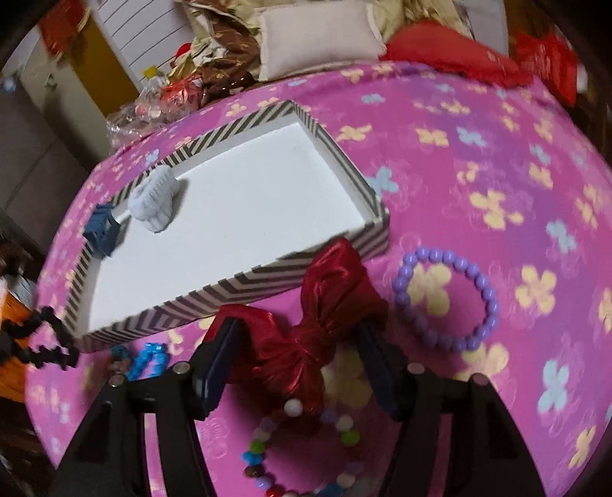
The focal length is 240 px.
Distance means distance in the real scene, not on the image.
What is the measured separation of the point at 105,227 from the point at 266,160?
22.6 cm

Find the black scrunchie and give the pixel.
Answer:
(42, 340)

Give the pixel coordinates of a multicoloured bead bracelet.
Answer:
(302, 451)

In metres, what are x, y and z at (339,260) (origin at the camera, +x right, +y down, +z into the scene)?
(0.021, 0.000, 0.110)

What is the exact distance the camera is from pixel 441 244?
0.435 feet

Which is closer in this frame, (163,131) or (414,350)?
(414,350)

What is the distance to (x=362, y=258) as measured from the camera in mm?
138

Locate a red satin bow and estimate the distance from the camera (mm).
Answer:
(325, 306), 106 mm

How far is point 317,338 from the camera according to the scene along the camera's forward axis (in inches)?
4.09

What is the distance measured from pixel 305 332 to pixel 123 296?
0.673ft

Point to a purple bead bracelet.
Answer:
(448, 298)

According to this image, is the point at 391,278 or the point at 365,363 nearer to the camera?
the point at 365,363

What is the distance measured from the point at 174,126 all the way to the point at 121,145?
1.029ft

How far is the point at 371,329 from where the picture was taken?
9.7 cm

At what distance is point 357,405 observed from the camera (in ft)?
0.335

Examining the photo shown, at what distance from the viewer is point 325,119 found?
0.254 m

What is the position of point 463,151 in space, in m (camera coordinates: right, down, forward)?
(0.167, -0.109, 0.169)

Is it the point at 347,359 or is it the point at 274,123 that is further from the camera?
the point at 274,123

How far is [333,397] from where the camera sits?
10.8 centimetres

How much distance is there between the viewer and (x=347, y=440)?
0.088m

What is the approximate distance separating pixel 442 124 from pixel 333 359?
27.5cm
